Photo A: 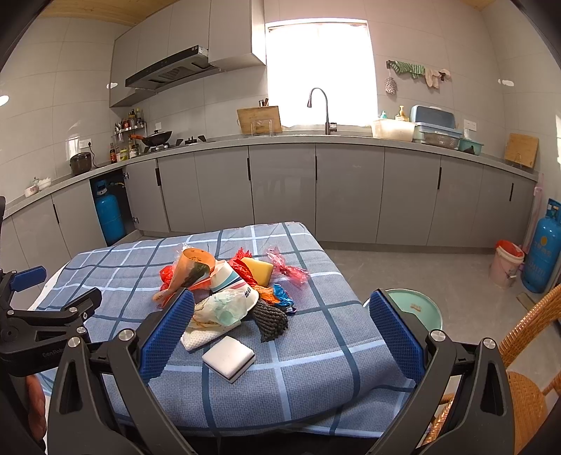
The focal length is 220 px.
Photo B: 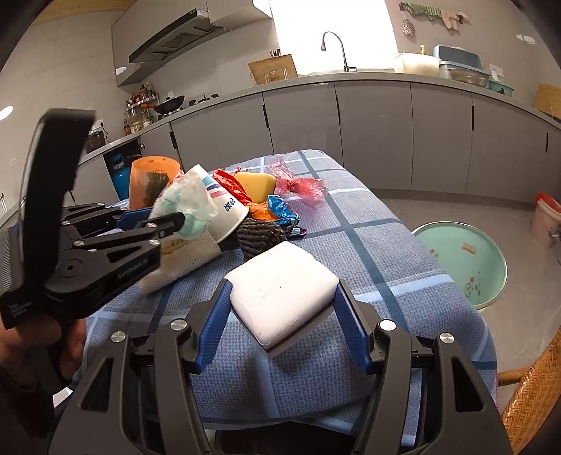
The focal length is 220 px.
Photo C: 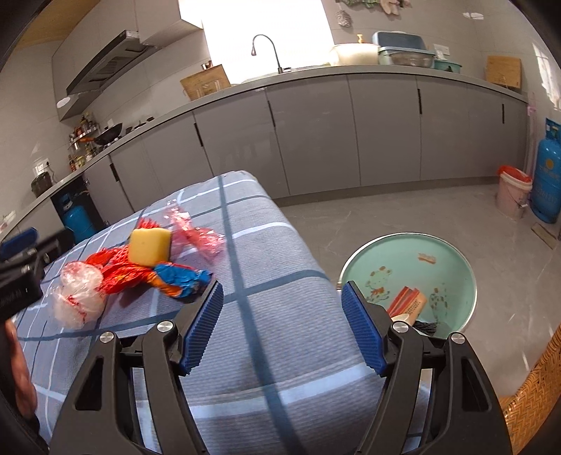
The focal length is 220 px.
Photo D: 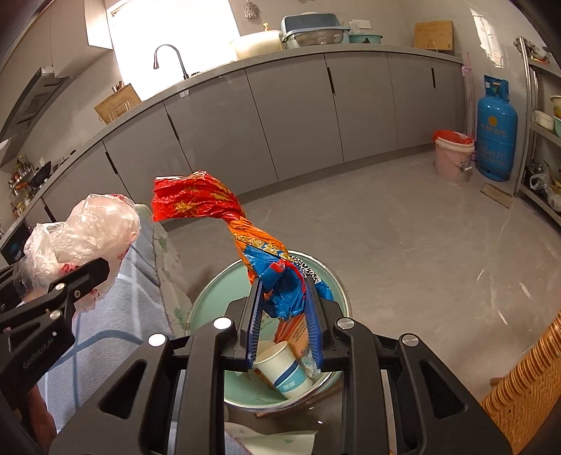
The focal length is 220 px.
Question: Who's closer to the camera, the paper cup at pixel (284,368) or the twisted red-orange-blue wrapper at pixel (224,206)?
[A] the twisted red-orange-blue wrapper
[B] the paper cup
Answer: A

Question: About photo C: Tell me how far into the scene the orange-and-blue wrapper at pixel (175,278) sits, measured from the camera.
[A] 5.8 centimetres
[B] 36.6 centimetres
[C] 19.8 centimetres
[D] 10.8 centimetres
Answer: C

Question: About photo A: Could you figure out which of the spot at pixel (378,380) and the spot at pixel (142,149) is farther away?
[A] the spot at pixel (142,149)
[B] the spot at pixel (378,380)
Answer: A

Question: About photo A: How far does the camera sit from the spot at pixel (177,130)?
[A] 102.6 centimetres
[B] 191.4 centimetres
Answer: B

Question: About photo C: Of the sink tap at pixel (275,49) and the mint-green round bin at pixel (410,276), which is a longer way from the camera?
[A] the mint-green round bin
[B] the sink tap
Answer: B

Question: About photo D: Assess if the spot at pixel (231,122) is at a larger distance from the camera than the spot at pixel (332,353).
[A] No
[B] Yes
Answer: B

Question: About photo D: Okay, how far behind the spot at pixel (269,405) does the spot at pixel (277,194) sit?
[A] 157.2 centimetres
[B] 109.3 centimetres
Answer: B

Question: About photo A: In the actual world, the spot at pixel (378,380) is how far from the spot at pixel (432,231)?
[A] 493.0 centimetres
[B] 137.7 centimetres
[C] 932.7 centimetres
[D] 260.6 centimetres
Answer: B

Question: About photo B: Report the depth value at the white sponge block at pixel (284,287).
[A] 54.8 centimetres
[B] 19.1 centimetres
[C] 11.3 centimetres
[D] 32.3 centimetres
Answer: C

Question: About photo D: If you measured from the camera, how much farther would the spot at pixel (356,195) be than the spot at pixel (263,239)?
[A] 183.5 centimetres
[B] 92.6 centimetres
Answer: B

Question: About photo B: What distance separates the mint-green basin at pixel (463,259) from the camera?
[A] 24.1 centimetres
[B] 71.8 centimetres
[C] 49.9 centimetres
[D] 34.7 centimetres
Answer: D

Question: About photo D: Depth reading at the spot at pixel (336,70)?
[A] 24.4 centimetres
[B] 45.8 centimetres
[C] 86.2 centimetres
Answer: C

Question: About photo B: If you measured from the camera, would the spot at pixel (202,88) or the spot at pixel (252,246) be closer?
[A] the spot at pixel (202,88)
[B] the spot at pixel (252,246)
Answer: B

